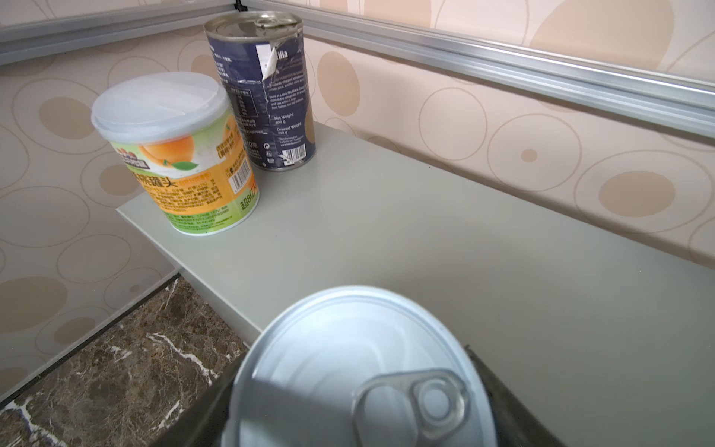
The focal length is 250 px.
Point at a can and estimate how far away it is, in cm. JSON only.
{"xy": [165, 120], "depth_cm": 13.9}
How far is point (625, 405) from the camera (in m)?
0.13
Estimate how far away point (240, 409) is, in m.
0.07
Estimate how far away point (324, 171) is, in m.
0.25
